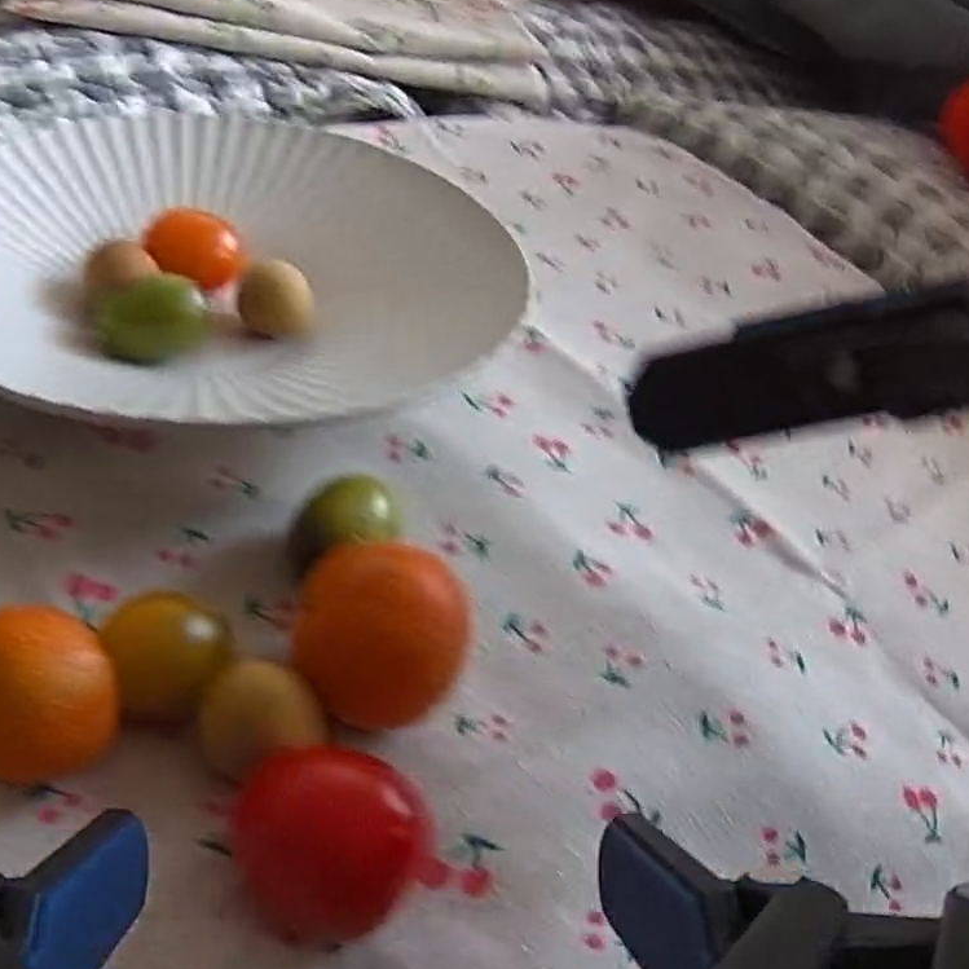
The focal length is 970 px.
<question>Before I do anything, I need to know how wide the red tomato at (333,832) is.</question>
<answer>3.6 cm.</answer>
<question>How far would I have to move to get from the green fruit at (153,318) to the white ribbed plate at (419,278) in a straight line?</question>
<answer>9.6 cm.</answer>
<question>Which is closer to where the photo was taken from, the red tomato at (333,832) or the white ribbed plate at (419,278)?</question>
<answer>The red tomato.</answer>
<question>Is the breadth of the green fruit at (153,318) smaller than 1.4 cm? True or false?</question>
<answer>False.</answer>
